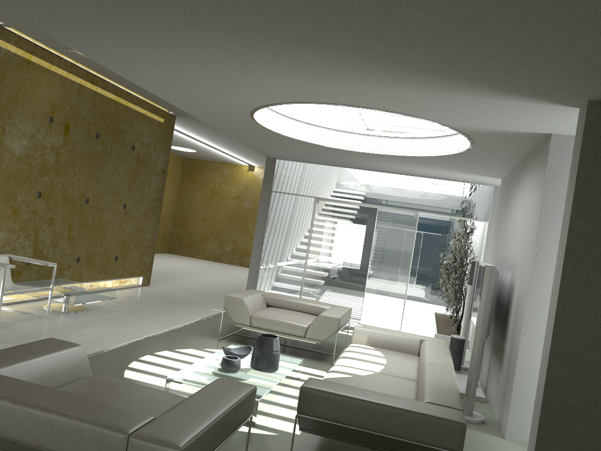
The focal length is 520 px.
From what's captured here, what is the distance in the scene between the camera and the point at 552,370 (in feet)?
11.5

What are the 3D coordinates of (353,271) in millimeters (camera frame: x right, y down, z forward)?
(903, 783, 8850)

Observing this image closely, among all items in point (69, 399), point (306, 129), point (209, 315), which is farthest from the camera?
point (209, 315)

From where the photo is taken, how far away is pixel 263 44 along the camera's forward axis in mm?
3423

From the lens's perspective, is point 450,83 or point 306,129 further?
point 306,129

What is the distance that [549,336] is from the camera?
359cm

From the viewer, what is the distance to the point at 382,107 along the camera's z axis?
455cm

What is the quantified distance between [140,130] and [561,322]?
7.44 metres

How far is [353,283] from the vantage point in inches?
348

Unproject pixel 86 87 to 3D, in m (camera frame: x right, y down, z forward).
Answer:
(-3.07, -1.98, 7.47)

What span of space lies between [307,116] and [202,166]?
1120cm

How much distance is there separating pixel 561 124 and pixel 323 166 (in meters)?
5.18

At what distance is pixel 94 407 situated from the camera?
241 cm

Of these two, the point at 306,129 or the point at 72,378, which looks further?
the point at 306,129

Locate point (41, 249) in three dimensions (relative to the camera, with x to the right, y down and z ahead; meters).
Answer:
(-3.52, 0.33, 7.07)

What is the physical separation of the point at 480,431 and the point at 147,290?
21.4 feet

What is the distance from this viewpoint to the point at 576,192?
3.53 m

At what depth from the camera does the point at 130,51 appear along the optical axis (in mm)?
4057

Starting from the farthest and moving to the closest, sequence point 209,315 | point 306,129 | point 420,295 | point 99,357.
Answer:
1. point 420,295
2. point 209,315
3. point 306,129
4. point 99,357

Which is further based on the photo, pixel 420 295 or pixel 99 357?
pixel 420 295

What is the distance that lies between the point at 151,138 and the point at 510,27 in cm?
771

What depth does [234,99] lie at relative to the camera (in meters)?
5.14

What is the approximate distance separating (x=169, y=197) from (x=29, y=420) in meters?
15.2
